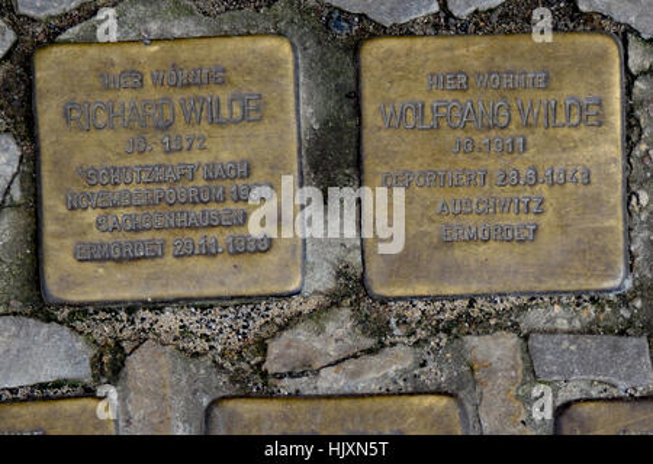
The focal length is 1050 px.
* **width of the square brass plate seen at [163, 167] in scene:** 0.104 meters
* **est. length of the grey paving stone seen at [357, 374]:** 0.055 meters
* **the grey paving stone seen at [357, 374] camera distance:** 0.394 meters
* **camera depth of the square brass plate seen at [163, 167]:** 0.379 meters
